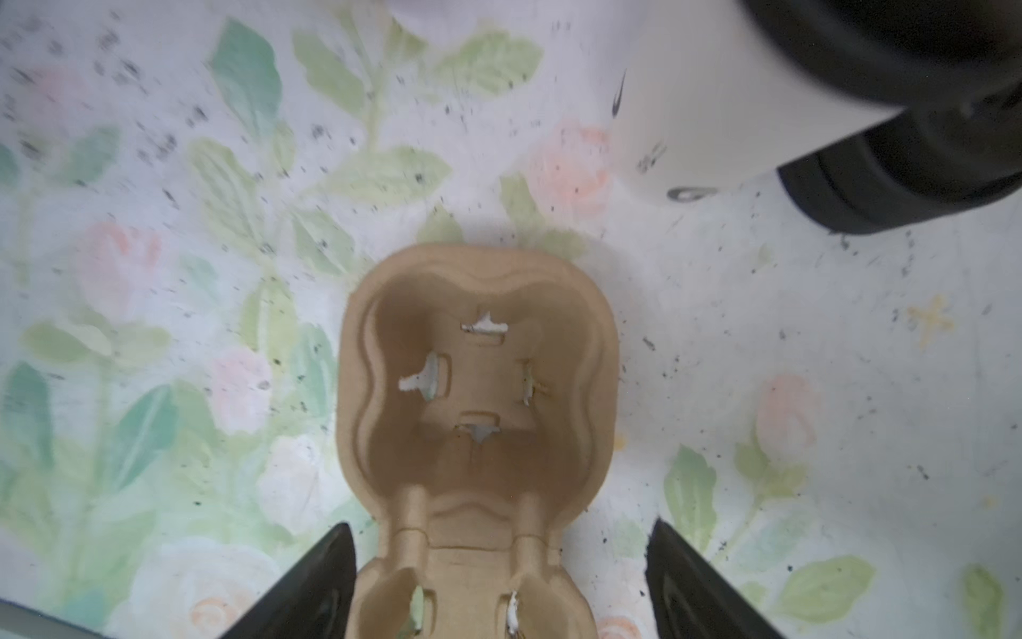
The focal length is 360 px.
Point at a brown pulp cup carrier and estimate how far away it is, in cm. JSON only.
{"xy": [477, 389], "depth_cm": 17.7}
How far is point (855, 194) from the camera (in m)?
0.155
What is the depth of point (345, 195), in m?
0.173
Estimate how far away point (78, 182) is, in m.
0.168
